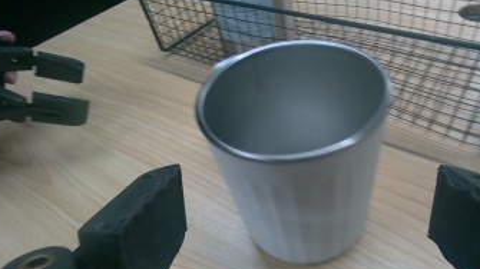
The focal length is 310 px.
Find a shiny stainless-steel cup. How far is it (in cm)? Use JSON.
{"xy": [294, 98], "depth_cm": 18.6}
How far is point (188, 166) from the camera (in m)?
0.257
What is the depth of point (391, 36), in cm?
34.9
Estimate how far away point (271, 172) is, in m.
0.123
